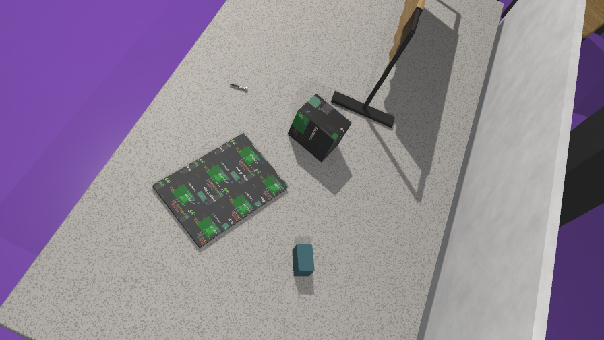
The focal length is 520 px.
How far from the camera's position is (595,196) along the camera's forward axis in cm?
189.2

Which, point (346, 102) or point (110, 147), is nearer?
point (346, 102)

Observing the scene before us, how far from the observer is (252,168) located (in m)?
1.098

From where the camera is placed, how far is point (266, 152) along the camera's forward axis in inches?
44.83

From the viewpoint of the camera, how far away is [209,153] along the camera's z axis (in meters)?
1.088

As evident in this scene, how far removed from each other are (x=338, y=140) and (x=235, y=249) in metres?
0.330

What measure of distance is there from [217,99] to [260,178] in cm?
21.9

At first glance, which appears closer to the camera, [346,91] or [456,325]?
[456,325]

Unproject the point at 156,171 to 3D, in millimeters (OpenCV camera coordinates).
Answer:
(-295, 2, 1050)

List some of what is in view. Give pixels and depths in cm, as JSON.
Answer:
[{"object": "block", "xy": [303, 260], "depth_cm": 100.2}, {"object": "book", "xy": [220, 189], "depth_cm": 105.6}, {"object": "box", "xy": [319, 127], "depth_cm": 108.7}]

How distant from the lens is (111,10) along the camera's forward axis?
2.173 meters

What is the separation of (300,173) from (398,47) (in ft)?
1.197

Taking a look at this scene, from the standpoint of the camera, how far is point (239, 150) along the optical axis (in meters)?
1.110

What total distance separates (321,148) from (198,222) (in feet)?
1.014

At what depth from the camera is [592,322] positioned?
6.797ft

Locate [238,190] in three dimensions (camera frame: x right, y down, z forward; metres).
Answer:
(-0.129, 0.042, 1.065)

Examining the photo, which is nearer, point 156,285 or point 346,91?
point 156,285

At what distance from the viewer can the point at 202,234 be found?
100.1cm
